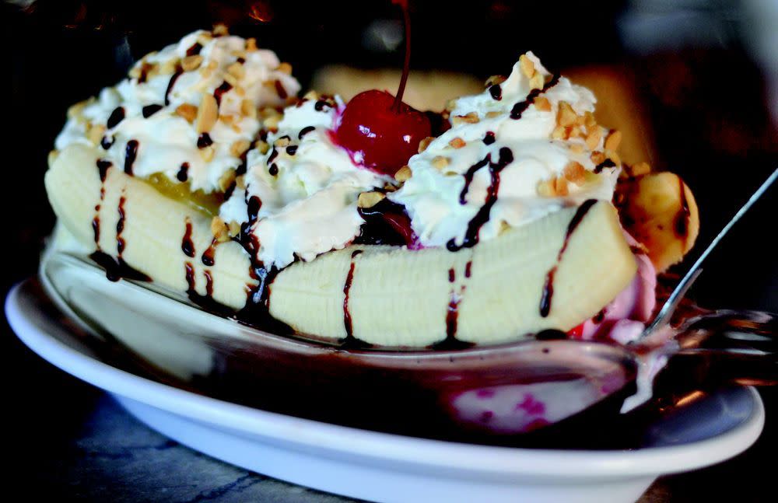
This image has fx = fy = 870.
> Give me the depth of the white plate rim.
202 millimeters
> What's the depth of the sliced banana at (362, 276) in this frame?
229 millimeters
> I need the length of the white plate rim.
172 millimeters
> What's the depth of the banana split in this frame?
231 millimeters
